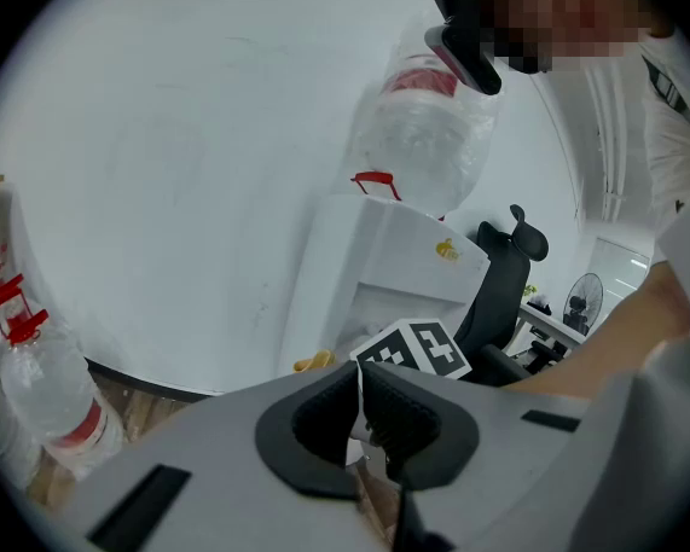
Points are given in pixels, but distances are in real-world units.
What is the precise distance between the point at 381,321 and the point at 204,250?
0.412 m

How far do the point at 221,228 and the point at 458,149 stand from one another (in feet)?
1.574

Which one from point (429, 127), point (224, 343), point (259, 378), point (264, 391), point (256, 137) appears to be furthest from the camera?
point (259, 378)

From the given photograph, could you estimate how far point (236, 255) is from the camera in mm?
390

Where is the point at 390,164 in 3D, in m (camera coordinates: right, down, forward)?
(0.066, -0.164, 0.239)

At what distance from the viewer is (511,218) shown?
661 mm

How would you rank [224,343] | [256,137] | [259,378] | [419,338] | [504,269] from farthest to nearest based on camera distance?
[504,269] → [259,378] → [224,343] → [256,137] → [419,338]

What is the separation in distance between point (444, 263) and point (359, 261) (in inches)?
4.96

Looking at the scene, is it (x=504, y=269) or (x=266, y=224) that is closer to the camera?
(x=266, y=224)

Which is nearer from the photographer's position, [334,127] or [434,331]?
[434,331]

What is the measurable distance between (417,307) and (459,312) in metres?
0.099

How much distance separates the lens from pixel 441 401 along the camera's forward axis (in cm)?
5.9

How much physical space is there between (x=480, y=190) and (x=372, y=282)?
26.38 inches

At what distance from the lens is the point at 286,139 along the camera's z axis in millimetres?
332

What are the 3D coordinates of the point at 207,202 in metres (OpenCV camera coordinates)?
(-0.305, -0.161, 0.335)

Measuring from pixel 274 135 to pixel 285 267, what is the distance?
30.1cm

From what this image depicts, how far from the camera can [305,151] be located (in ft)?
1.156

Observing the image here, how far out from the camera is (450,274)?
0.793ft

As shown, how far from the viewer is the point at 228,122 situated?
286 millimetres

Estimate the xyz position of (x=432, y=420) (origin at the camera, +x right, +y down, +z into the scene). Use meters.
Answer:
(0.032, 0.055, 0.053)

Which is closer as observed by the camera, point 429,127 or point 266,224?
point 429,127

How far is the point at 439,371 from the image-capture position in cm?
11.9

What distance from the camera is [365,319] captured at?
0.264 m
